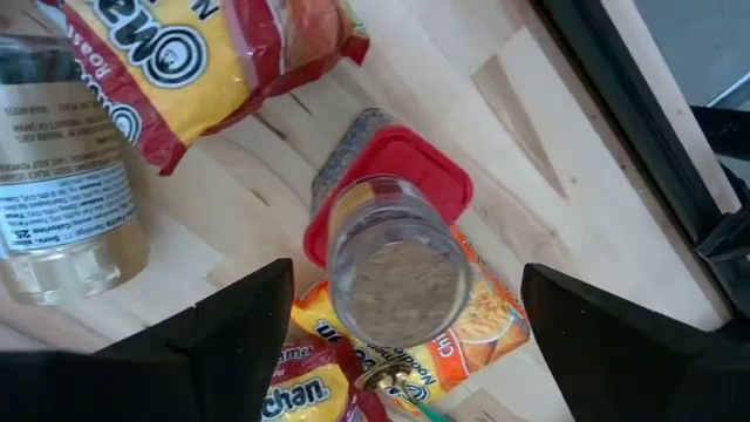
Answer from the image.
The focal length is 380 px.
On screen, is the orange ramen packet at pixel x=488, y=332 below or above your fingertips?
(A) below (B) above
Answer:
A
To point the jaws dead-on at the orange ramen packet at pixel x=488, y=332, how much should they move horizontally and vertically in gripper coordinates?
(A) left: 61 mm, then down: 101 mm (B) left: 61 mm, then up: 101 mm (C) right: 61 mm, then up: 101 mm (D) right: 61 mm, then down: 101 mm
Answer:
D
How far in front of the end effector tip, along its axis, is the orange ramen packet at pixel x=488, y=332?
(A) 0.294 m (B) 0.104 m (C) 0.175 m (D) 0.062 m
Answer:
B
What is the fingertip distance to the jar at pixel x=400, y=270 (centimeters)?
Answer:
1.2 cm
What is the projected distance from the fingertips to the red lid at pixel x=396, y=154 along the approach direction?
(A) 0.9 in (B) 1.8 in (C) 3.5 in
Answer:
B
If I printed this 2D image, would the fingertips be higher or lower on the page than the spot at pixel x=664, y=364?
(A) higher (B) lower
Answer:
A
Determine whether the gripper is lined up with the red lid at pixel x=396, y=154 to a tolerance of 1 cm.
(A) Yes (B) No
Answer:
B
